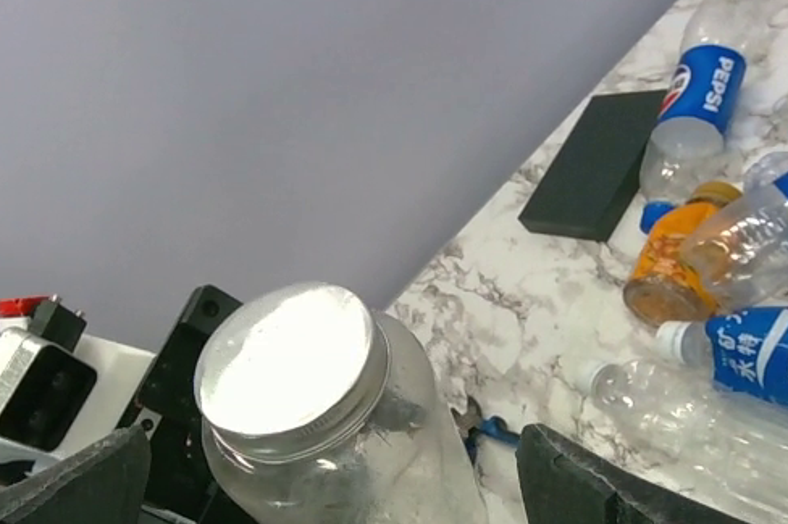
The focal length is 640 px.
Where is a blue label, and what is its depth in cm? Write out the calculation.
Location: (711, 71)
Edges: (673, 78), (736, 97)
Size in pixels = √((736 - 673)² + (97 - 78)²) = 66 px
Physical size ≈ 5.4 cm
Distance = focal length × physical size / size in pixels = 640 × 5.4 / 66 = 52.4 cm
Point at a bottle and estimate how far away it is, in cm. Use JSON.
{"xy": [772, 236], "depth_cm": 38.1}
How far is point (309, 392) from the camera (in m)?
0.156
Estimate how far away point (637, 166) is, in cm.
58.4
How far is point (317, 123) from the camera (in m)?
0.691
